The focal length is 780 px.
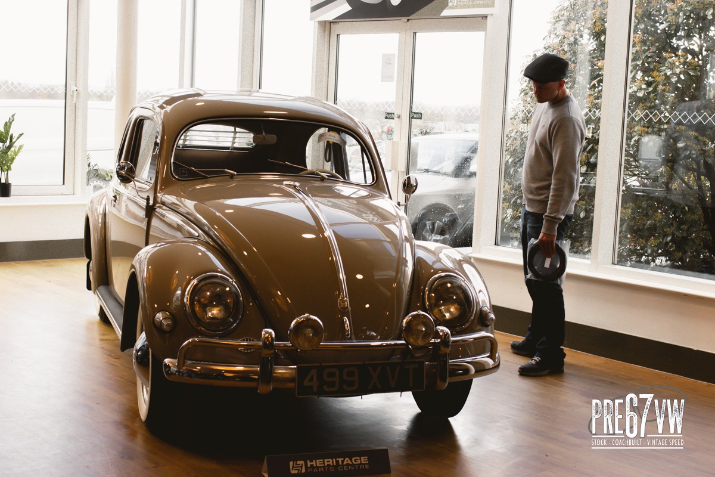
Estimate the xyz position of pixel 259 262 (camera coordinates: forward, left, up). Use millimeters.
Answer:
(3205, 402, -99)

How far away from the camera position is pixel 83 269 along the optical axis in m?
7.71

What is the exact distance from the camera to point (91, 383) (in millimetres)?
4168

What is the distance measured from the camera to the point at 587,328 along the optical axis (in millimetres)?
5531

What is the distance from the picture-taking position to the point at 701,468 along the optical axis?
3406 mm

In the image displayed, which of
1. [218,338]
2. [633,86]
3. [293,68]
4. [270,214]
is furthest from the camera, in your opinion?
[293,68]

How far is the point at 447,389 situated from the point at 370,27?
15.8 ft

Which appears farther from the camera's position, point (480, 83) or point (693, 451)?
point (480, 83)

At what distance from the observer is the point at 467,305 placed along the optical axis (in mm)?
3367

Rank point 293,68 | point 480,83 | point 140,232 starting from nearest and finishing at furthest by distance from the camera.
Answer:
point 140,232 → point 480,83 → point 293,68

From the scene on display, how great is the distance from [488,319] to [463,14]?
3.98m

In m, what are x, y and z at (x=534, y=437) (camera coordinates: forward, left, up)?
(3.67, -0.83, -0.94)

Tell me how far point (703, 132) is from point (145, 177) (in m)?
3.59

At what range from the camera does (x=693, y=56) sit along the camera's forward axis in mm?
5219

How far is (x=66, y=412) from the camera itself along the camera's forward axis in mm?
3686

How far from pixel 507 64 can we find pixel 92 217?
11.5ft

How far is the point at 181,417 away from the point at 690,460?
2.27m

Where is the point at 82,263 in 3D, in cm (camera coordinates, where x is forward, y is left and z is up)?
(802, 282, -26)

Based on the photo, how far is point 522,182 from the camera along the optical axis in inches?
196

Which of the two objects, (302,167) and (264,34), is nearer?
(302,167)

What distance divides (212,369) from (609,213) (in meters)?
3.66

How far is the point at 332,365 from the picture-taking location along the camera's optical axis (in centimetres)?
296

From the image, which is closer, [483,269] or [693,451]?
[693,451]
